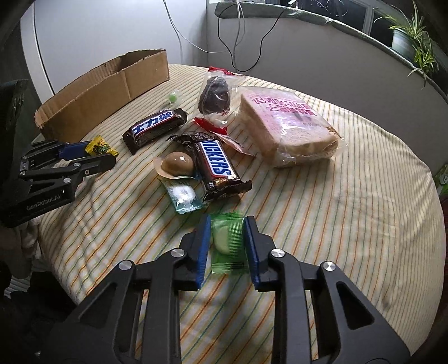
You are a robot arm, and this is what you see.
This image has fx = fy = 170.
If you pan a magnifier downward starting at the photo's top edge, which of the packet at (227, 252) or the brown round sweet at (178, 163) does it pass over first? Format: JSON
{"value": "the brown round sweet"}

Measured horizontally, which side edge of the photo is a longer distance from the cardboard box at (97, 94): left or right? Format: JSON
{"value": "right"}

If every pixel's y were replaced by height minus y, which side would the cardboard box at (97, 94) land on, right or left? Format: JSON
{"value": "left"}

